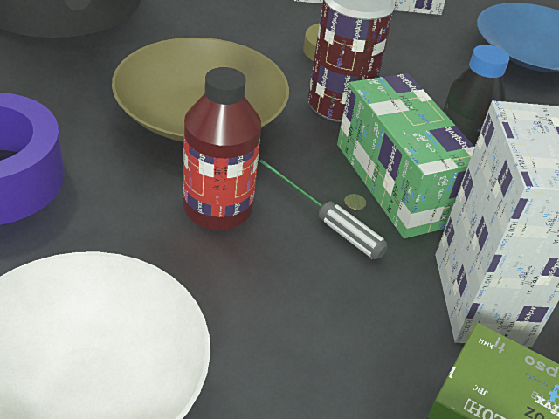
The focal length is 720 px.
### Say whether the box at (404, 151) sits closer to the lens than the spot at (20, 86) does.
yes

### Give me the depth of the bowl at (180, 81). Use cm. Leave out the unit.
73.7

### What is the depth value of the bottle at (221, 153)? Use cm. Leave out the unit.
54.2

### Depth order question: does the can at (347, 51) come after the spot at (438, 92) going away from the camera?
no

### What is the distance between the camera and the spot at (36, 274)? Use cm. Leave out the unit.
48.9

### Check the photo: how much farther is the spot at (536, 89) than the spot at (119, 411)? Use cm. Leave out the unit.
34.1

